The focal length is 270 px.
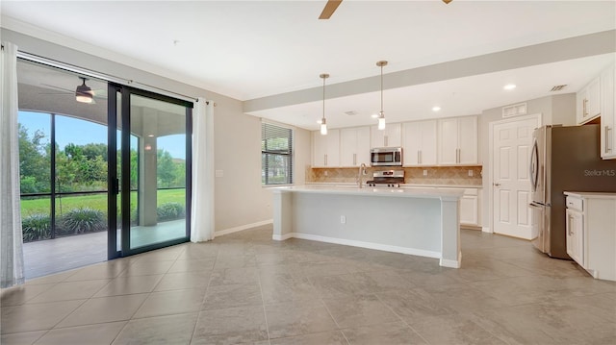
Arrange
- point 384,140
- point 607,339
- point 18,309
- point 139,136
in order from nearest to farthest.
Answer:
point 607,339 → point 18,309 → point 139,136 → point 384,140

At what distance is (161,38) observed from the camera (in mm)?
3018

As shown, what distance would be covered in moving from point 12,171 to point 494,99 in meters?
6.27

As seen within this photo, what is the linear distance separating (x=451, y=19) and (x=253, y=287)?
10.8ft

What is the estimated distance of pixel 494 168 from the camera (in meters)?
5.02

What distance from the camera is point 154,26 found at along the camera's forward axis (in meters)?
2.76

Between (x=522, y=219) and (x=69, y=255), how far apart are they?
280 inches

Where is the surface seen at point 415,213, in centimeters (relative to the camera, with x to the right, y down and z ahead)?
(148, 57, 370)

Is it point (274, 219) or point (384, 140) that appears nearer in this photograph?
point (274, 219)

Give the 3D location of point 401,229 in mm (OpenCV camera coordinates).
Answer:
(1333, 807, 3801)

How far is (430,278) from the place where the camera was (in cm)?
286

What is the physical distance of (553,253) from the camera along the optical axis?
3.53 m

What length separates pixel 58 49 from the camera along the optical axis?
2977 mm

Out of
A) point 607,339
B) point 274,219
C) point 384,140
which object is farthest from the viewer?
point 384,140

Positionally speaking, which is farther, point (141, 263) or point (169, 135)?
point (169, 135)

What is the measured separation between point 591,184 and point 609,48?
1629mm

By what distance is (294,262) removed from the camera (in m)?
3.37

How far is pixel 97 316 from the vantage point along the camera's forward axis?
2.12 metres

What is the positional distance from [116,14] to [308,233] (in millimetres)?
3747

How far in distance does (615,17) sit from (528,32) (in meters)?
0.68

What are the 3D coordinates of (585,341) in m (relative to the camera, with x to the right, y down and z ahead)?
(1.84, 1.12, 1.78)

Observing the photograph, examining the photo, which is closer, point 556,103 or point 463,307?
point 463,307

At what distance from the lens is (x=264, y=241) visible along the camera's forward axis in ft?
14.4
